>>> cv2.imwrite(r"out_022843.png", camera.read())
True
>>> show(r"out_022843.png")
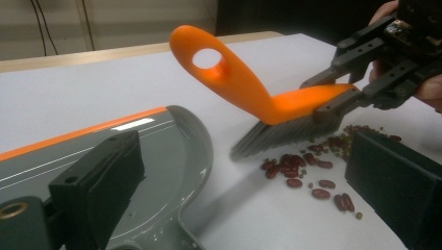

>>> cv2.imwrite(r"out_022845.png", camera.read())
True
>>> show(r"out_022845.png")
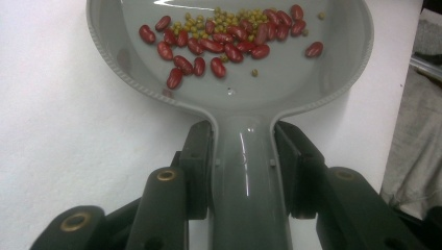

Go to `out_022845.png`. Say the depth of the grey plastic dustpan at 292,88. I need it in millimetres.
139 millimeters
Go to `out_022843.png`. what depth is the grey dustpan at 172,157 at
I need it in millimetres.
212 millimeters
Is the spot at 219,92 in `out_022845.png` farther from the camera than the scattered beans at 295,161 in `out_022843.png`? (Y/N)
N
